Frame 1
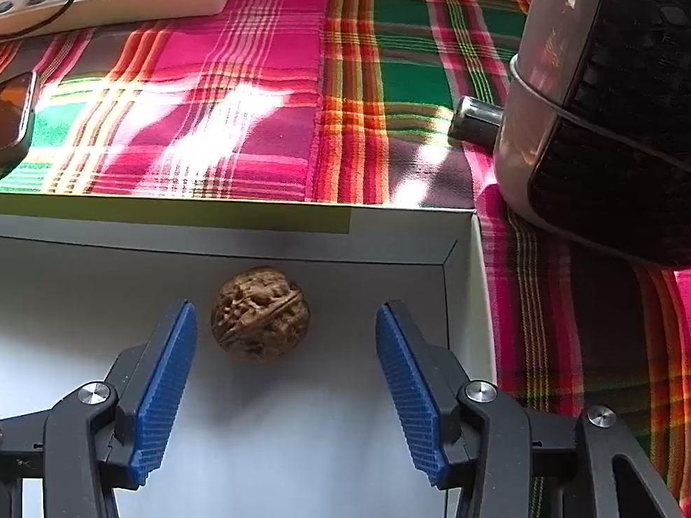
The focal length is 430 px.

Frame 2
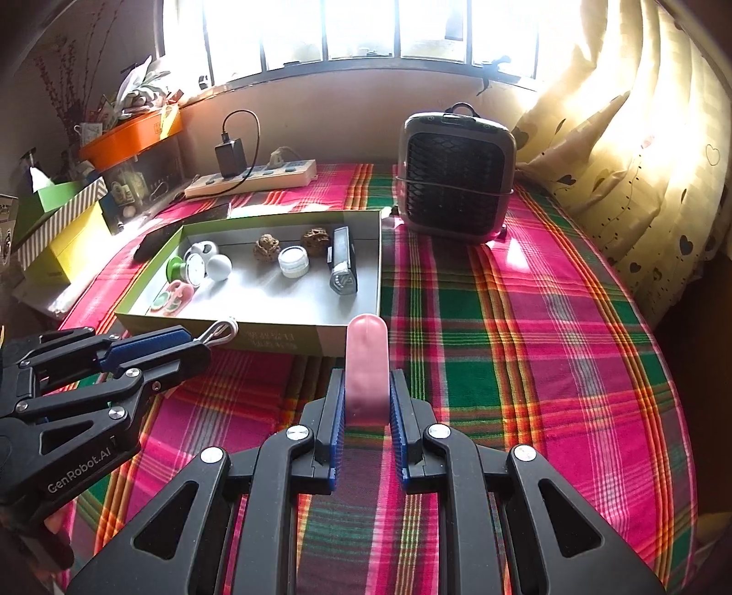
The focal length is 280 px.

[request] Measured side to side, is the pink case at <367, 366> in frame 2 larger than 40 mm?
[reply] no
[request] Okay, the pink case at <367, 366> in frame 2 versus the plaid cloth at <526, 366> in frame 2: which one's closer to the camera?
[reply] pink case
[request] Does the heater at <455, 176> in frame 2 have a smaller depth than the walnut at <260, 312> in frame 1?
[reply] no
